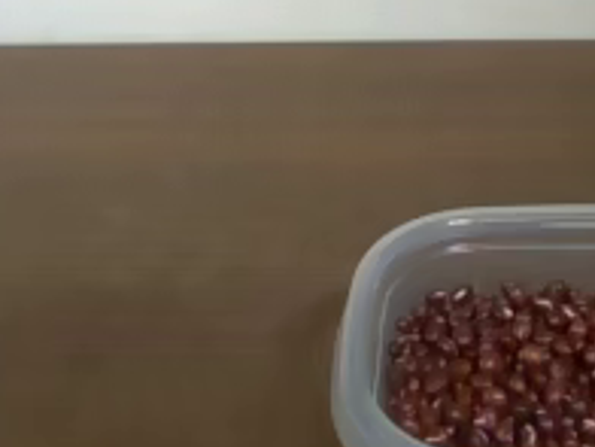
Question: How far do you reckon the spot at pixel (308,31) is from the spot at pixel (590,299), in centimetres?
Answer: About 35.8 cm.

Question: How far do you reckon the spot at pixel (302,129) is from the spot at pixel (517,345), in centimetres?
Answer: About 26.1 cm.

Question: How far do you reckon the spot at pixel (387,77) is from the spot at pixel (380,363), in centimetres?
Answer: About 32.5 cm.

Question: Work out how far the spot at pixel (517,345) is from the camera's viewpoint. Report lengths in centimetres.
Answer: About 29.0 cm.

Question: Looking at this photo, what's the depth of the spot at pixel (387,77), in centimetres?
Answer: About 57.5 cm.

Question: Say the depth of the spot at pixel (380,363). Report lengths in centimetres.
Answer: About 27.6 cm.

